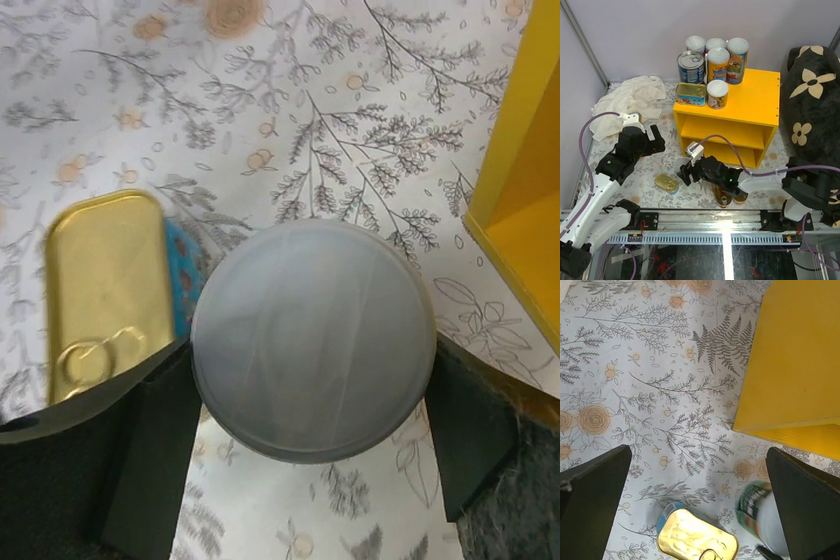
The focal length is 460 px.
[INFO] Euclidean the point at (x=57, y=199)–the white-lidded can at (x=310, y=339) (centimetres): 21
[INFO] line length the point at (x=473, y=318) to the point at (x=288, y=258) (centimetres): 11
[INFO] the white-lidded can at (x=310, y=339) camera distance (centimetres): 12
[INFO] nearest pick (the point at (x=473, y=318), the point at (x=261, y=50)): point at (x=473, y=318)
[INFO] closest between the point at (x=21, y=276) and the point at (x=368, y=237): point at (x=368, y=237)
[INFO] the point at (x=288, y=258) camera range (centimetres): 13
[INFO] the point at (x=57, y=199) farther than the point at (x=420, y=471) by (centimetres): 9
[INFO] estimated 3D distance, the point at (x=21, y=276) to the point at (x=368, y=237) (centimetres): 21
